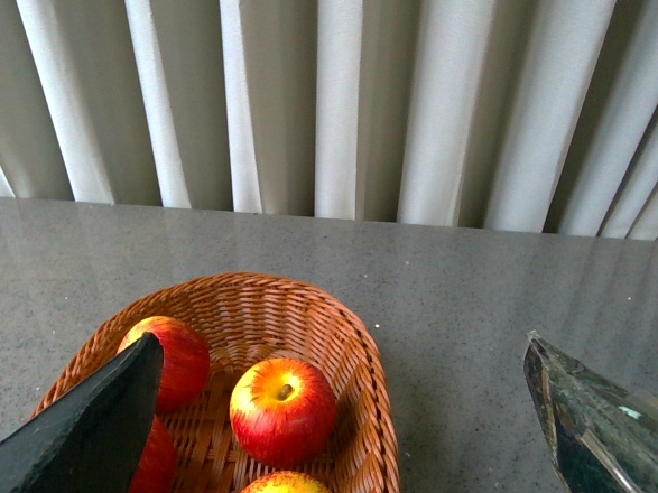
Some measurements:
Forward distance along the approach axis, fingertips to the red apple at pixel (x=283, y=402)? 12.5 centimetres along the approach axis.
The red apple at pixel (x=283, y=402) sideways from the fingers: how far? Should be 1.9 centimetres to the left.
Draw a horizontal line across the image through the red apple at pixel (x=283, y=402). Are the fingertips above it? Yes.
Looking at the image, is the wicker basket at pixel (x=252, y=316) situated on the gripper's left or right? Left, judging by the image.
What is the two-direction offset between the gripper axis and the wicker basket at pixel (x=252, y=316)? Shift 5.3 centimetres to the left and 19.9 centimetres down.
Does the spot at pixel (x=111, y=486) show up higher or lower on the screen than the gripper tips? In the 2D image, the spot at pixel (x=111, y=486) appears lower than the gripper tips.
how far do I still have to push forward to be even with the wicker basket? Around 26.9 centimetres to go.
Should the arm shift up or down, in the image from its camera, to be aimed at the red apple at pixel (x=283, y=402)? In the picture, down.
